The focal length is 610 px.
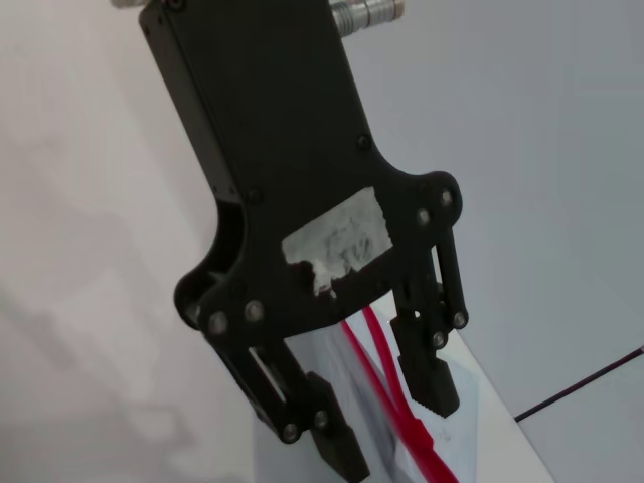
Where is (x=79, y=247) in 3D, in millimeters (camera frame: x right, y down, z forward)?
(-140, 2, 347)

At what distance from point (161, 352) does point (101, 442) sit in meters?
0.058

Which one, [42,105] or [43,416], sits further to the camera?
[42,105]

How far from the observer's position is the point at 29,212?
1.120 feet

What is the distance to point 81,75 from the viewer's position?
1.381 feet

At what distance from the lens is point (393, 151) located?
1.693 feet

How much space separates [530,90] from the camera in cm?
43.2

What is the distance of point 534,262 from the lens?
44.5 cm

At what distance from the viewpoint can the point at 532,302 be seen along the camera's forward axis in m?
0.450

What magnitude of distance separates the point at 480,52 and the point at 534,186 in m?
0.108

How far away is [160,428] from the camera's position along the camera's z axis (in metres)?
0.313

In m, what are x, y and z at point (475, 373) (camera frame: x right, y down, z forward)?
(0.114, 0.102, 0.475)

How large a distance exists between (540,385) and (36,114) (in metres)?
0.393

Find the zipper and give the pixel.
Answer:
[387, 397]

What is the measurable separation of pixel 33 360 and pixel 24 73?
19.9cm

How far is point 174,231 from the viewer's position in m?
0.389

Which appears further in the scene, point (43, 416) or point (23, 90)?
point (23, 90)
